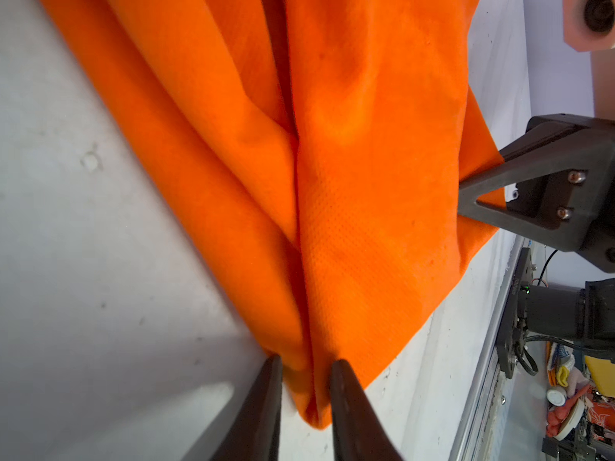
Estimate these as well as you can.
(1) For the log: distance between the point at x=313, y=216 and the point at x=349, y=88 in m? Roughly is fine.
Solution: 0.04 meters
(2) the depth at the point at x=108, y=213 in m? Roughly is fine.
Solution: 0.06 meters
(3) What distance separates the point at x=488, y=224 from the camera in m? Roughly is fine.
Solution: 0.17 meters
(4) What's the distance to the point at x=349, y=88 from the camera position in m? Roughly is fine.
Solution: 0.08 meters
